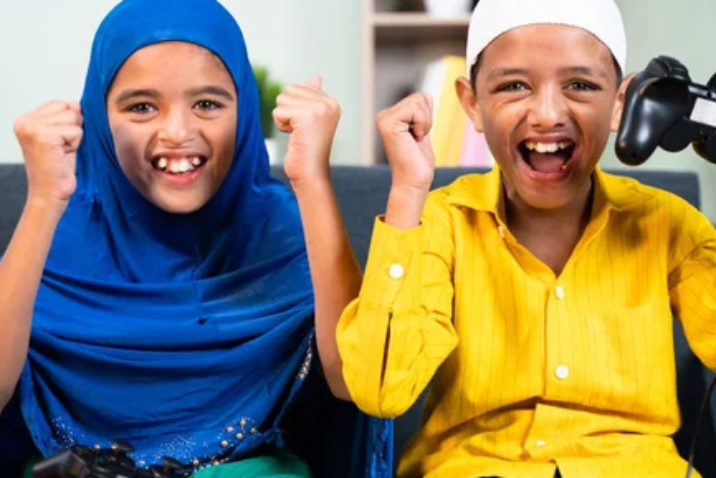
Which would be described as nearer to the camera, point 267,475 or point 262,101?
point 267,475

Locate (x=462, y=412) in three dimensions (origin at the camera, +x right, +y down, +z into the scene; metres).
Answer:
(0.13, 0.21, 1.49)

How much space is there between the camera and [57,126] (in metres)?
1.42

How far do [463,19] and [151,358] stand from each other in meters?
1.63

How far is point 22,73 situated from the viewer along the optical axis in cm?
318

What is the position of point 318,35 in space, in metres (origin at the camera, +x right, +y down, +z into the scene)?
(-0.11, -0.55, 3.28)

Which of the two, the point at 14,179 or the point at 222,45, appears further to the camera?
the point at 14,179

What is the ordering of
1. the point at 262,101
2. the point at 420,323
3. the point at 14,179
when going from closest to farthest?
the point at 420,323 → the point at 14,179 → the point at 262,101

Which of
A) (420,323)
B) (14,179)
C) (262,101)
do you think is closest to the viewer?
(420,323)

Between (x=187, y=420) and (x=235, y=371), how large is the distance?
89mm

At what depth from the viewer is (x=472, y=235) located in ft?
5.04

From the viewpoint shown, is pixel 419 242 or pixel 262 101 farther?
pixel 262 101

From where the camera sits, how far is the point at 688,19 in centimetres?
271

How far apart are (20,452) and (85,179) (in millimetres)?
384

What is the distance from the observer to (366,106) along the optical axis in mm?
2942

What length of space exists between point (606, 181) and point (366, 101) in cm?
139

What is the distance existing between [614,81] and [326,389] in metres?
0.57

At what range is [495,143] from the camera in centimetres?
149

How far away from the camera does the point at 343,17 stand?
324 centimetres

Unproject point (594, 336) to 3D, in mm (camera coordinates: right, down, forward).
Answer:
(290, 120, 1487)

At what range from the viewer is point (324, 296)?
4.86ft

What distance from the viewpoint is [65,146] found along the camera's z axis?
143cm

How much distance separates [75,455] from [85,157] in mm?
516
